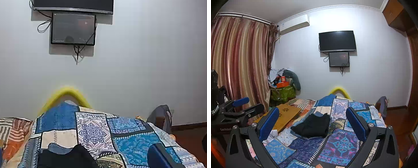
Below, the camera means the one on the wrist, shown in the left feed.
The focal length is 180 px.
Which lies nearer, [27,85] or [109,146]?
[109,146]

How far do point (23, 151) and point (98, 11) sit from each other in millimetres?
1322

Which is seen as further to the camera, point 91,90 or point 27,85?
point 91,90

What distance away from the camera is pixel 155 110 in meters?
1.91

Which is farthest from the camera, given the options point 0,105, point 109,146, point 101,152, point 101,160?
point 0,105

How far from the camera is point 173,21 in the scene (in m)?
1.83

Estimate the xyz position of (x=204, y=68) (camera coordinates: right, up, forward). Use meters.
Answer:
(1.373, 0.228, 2.092)

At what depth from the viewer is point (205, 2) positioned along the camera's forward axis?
1.92 metres

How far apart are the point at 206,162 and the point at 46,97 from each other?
1.78 meters

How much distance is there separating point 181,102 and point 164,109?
428 mm

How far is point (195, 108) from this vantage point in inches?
86.41

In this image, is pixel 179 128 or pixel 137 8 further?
pixel 179 128

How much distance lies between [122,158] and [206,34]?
215.0cm

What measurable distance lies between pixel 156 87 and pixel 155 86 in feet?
0.05

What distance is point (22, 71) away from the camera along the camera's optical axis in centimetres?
151.8

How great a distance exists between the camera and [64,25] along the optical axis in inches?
57.98

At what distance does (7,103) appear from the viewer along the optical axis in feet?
5.02

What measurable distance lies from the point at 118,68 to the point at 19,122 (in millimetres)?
1096

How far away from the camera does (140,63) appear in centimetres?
181.7

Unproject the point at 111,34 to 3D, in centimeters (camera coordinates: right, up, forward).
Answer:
(8.7, 48.0, 167.5)

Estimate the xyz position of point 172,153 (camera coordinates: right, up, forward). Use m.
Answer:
(0.315, -0.297, 0.691)

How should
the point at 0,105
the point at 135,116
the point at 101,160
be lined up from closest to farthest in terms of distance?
the point at 101,160 < the point at 0,105 < the point at 135,116

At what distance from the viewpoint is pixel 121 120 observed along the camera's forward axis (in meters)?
0.96
